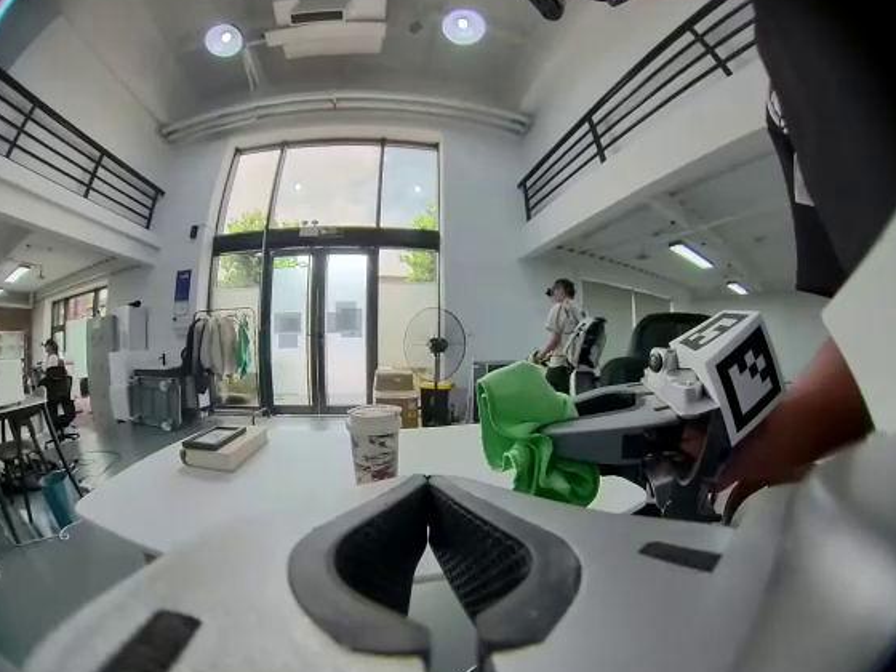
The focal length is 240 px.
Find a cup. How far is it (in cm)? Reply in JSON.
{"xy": [375, 442], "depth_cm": 34.4}
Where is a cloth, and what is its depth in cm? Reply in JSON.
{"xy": [525, 432], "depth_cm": 17.4}
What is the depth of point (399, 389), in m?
2.976
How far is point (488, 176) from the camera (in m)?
3.245
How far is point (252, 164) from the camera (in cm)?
286.1
